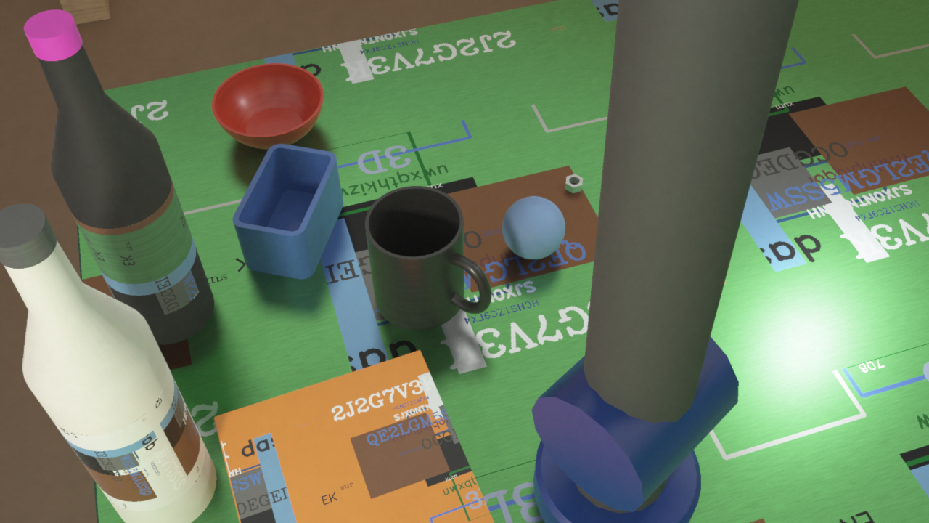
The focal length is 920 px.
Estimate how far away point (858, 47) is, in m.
1.035
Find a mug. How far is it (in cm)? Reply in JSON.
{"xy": [422, 278], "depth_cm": 73.9}
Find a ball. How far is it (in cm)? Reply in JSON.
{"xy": [533, 227], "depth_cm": 80.1}
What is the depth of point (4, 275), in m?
1.729
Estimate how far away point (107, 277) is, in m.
0.727
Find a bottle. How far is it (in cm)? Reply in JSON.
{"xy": [120, 190], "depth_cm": 64.6}
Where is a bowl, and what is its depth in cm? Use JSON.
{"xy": [268, 104], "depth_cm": 96.9}
